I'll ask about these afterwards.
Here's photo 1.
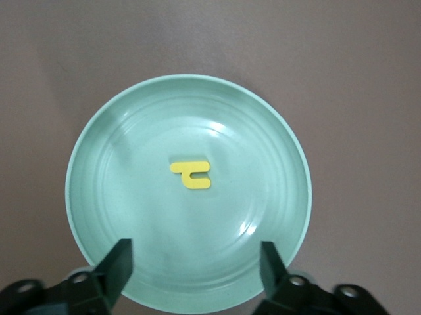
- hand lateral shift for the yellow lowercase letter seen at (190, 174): Left by 0.9 cm.
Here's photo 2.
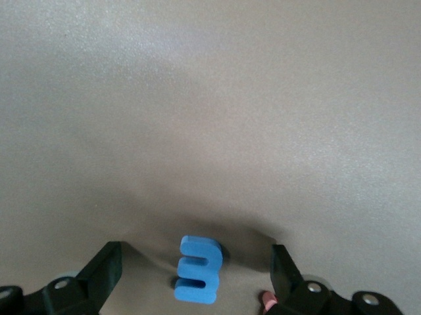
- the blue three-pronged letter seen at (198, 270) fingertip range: 2.4 cm.
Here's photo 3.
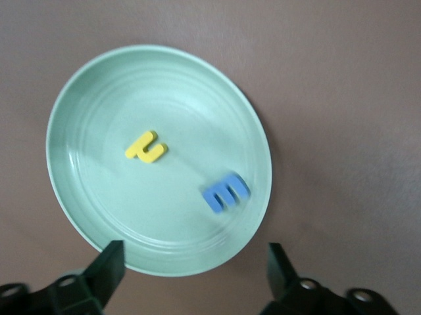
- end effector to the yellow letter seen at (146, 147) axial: 7.1 cm.
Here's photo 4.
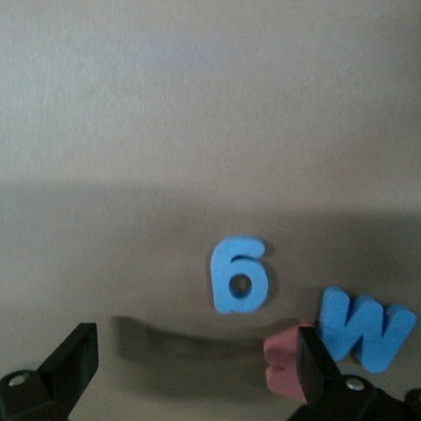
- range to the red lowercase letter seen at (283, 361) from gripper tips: 4.1 cm.
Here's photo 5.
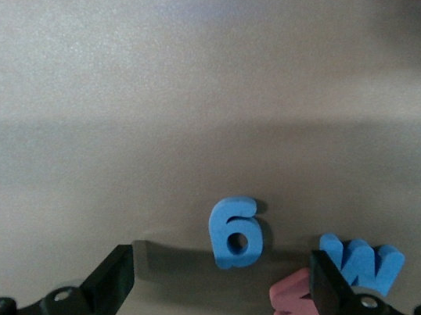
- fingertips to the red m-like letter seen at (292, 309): 4.2 cm.
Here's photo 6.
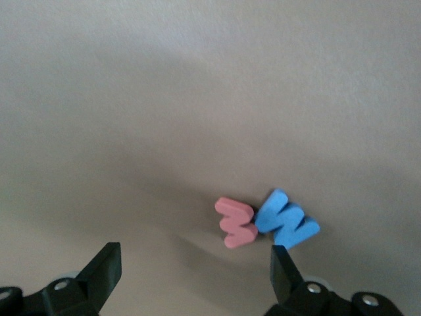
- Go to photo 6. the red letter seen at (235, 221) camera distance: 17.4 cm.
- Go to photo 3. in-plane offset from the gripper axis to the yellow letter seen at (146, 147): Left by 4.9 cm, up by 6.7 cm.
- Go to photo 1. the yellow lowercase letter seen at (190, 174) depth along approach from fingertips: 6.1 cm.
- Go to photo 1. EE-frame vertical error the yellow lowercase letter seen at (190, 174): Up by 4.5 cm.
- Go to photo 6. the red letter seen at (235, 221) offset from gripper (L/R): Right by 2.6 cm.
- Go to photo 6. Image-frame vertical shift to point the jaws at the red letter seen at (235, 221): Up.
